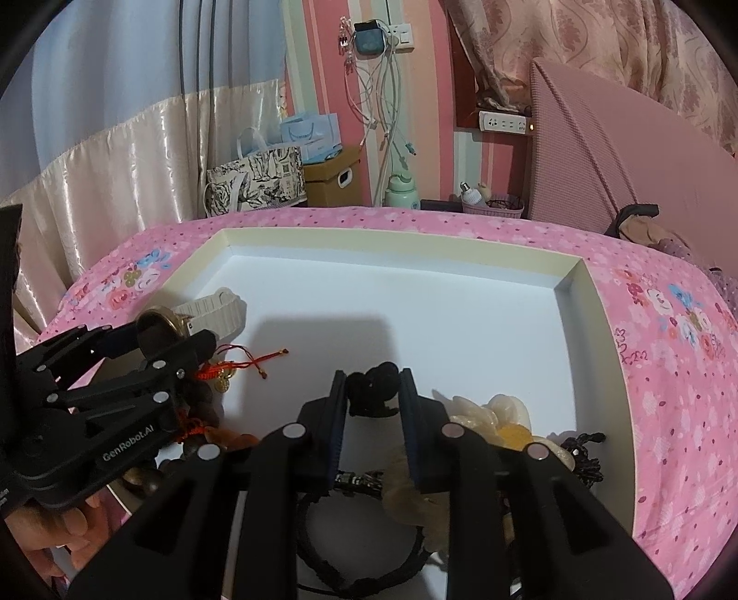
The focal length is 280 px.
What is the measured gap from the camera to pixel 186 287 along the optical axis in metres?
0.23

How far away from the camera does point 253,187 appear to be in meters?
0.58

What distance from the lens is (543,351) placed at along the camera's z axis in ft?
0.52

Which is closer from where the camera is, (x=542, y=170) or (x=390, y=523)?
(x=390, y=523)

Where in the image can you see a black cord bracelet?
(360, 559)

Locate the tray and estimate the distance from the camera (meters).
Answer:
(392,240), 0.218 meters

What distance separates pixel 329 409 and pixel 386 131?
3.041 ft

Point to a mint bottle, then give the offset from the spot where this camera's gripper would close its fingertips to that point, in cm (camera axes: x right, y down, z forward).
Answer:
[401, 192], offset (10.2, -39.2, 73.3)

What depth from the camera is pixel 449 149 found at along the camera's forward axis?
0.79 meters

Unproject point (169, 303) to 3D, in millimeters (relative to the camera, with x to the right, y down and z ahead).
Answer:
(-178, 0, 208)

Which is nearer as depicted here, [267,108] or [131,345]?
[131,345]

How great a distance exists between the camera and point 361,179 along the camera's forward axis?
36.11 inches

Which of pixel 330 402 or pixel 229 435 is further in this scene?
pixel 229 435

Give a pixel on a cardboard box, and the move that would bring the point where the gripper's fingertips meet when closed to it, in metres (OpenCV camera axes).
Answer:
(332, 178), offset (-0.104, -0.383, 0.607)

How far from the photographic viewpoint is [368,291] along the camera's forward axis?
0.703ft

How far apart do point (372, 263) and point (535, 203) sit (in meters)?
0.69

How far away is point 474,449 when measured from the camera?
6.6 centimetres

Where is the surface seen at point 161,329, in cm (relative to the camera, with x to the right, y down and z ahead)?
(-12.4, 1.6, 13.5)

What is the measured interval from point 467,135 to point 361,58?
1.374 feet

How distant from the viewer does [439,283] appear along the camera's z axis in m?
0.21

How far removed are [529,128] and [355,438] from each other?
897mm
